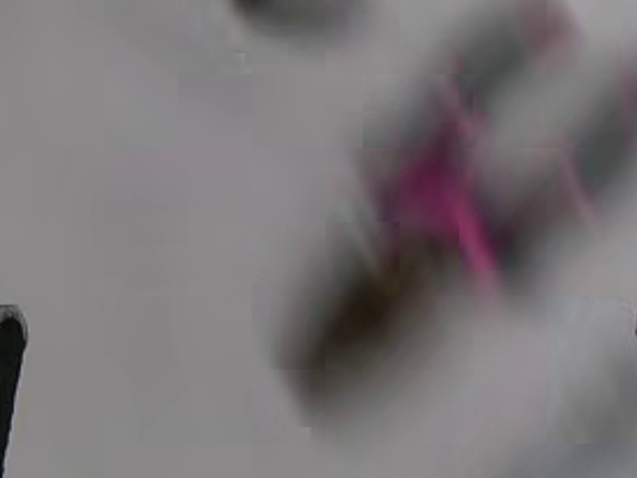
Looking at this photo, what's the depth of the spot at (365,100)? (in centimeters) Leave out the unit.
Answer:
26.0
Estimate the distance that separates the spot at (264,42) and the spot at (259,49). (in centimeters) Leave out the unit.
Answer:
0.3
I need to know: is the spot at (308,220) over 10 cm from the camera? True or false?
Answer:
True.
